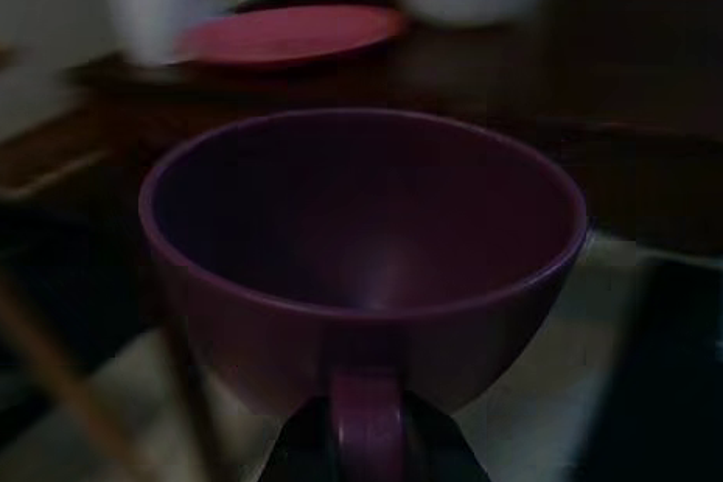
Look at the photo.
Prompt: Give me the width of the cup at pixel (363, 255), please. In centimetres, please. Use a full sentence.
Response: The width of the cup at pixel (363, 255) is 7.8 centimetres.

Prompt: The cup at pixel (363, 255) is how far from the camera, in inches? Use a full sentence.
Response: In camera coordinates, the cup at pixel (363, 255) has a depth of 7.0 inches.

